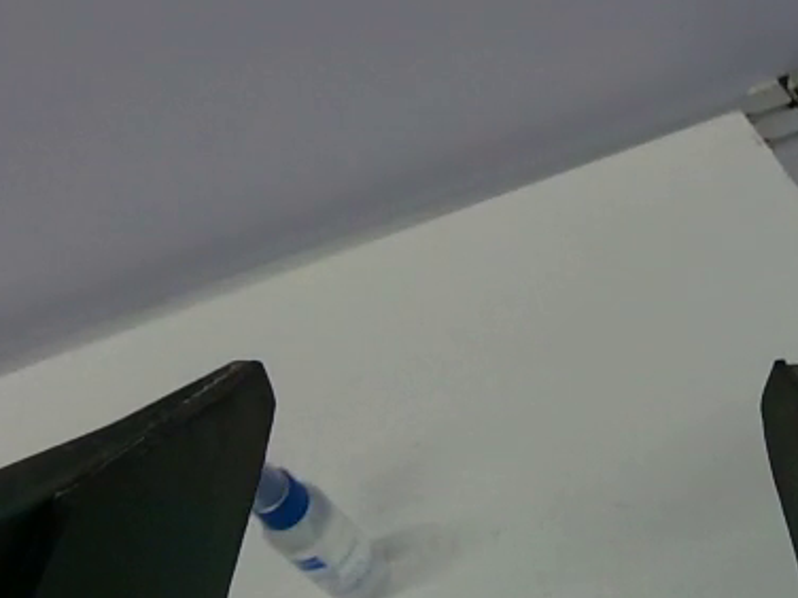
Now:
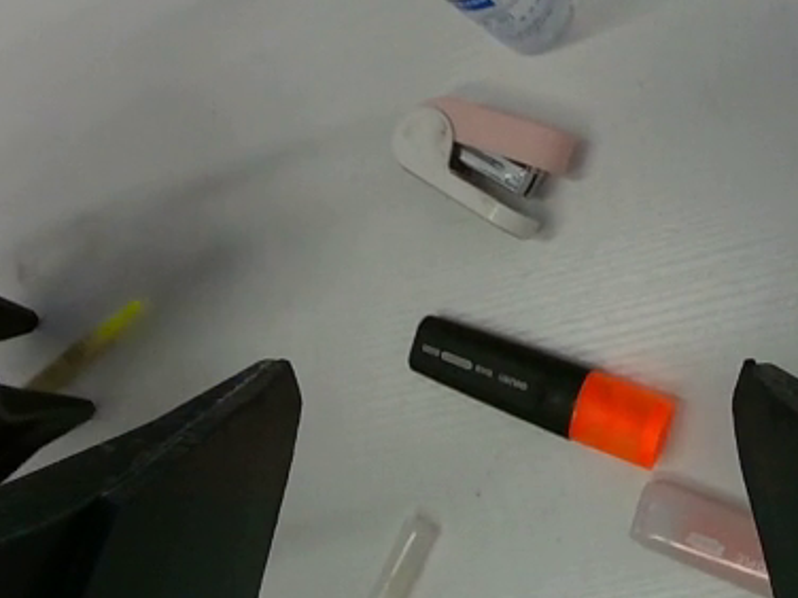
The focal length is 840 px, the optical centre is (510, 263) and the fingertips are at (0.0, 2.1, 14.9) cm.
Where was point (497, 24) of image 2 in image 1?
[327, 581]
